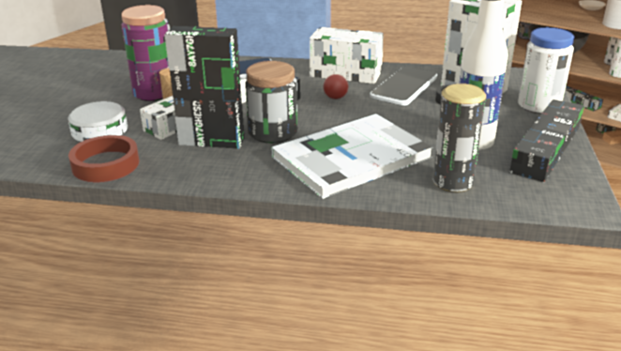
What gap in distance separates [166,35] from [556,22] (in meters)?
1.645

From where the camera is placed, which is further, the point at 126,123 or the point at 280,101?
the point at 126,123

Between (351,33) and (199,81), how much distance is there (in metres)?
0.367

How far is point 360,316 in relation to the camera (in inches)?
62.78

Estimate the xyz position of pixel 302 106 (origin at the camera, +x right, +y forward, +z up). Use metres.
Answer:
(-0.013, 1.061, 0.115)

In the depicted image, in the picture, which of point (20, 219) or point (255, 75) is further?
point (20, 219)

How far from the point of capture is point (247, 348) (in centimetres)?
150.7

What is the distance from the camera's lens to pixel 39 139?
3.184 ft

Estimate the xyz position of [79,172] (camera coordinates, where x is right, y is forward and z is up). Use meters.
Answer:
(-0.316, 0.862, 0.004)

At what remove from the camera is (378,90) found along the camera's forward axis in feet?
3.584

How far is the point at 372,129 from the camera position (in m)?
0.953

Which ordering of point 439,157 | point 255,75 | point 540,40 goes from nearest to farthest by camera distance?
point 439,157 → point 255,75 → point 540,40

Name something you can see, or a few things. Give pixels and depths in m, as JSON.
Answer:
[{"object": "jar", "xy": [271, 101], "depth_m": 0.910}, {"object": "book", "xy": [350, 154], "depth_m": 0.888}, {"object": "box", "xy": [346, 54], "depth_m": 1.125}]

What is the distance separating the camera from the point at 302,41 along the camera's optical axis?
2405mm

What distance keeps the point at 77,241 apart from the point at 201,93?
114.2 cm

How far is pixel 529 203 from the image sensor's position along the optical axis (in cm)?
81.2

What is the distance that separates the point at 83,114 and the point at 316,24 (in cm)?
152.2

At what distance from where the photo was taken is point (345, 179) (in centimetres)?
83.4
